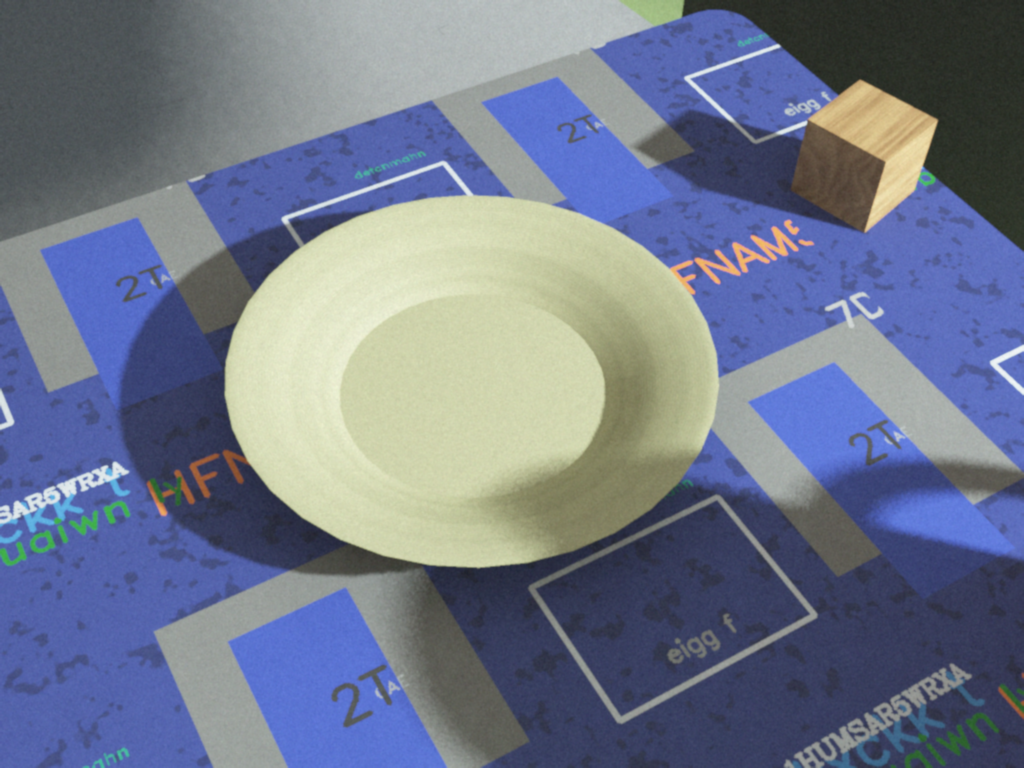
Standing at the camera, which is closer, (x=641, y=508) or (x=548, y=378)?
(x=641, y=508)

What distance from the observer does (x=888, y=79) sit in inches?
34.37

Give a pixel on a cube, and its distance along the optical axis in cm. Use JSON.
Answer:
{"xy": [862, 155], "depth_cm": 41.7}

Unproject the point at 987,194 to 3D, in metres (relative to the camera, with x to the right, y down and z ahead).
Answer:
(0.315, -0.126, 0.849)

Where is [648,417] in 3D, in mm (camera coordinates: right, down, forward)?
(39, 10, 366)

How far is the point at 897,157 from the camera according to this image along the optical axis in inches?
16.40

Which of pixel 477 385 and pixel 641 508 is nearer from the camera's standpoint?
pixel 641 508

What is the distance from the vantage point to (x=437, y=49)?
19.64 inches

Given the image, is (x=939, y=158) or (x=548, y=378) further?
(x=939, y=158)

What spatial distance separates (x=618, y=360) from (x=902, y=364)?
89mm

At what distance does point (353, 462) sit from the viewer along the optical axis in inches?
14.13

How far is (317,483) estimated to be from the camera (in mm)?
345

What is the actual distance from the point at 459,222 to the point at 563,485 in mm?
103

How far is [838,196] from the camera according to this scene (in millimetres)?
434

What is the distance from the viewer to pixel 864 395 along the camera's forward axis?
387mm

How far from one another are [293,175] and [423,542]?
172mm

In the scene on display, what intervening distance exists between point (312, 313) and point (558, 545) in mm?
113

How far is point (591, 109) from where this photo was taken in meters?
0.476
